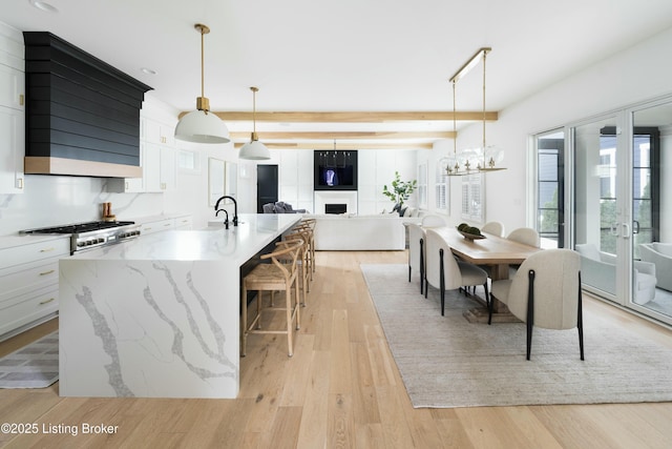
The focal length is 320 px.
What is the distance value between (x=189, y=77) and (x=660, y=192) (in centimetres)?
529

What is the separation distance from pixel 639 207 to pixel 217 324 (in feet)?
13.2

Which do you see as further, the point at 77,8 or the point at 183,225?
the point at 183,225

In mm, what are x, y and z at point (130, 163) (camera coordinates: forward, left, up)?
(4344, 2763, 820)

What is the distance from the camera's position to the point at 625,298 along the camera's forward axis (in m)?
3.38

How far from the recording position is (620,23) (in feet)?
9.08

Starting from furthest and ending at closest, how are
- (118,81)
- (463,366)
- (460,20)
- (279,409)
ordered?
(118,81) > (460,20) > (463,366) > (279,409)

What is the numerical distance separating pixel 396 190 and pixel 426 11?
8.07m

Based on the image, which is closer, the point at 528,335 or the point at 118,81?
the point at 528,335

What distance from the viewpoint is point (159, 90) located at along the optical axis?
4648 mm

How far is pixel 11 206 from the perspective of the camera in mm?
3043

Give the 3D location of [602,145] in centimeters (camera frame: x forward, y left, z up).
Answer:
(369, -304, 90)

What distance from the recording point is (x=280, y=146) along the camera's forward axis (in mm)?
9742

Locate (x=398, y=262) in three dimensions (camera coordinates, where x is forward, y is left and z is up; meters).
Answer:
(5.69, -1.10, -0.67)

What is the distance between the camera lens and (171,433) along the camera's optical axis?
1604mm

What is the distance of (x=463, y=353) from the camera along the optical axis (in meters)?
2.40

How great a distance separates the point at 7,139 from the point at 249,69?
2.37 metres

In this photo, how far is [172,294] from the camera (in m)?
1.86

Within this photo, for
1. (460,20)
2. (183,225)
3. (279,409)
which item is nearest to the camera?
(279,409)

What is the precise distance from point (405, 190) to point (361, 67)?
7.25 metres

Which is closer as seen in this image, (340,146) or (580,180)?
(580,180)

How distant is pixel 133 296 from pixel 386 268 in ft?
12.8

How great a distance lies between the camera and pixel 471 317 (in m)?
3.10
